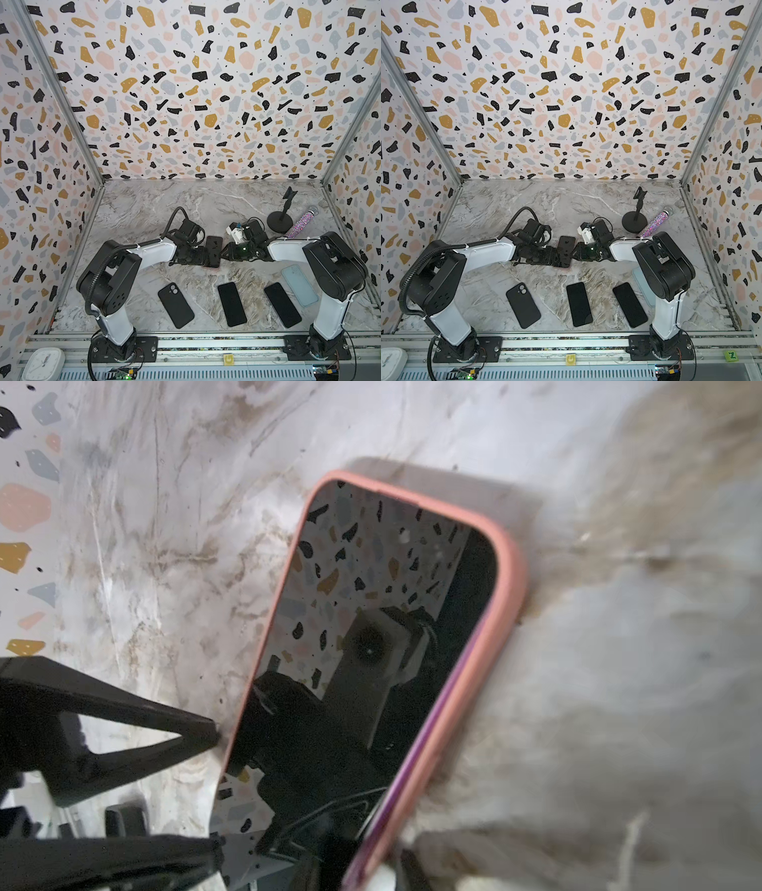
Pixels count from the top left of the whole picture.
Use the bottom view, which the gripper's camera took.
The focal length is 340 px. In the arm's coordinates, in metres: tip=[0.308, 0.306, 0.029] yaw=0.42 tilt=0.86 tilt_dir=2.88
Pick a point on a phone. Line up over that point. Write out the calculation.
Phone: at (353, 588)
Spot straight below the gripper: (356, 870)
Gap right in the image ≈ 0.001 m
Gap up in the image ≈ 0.073 m
Image right, in the arm's axes = (cos(yaw), sin(yaw)) = (cos(0.42), sin(0.42)) = (0.913, 0.408)
Image up, in the arm's axes = (-sin(yaw), cos(yaw)) = (-0.408, 0.913)
Move = gap right * image right + gap up * image up = 0.001 * (0.913, 0.408) + 0.073 * (-0.408, 0.913) = (-0.029, 0.067) m
Goal = tip + move = (0.308, 0.306) + (-0.029, 0.067) = (0.279, 0.373) m
Distance to move = sqrt((-0.029)^2 + 0.067^2) = 0.073 m
Already lined up (within 0.02 m)? 0.073 >= 0.02, so no
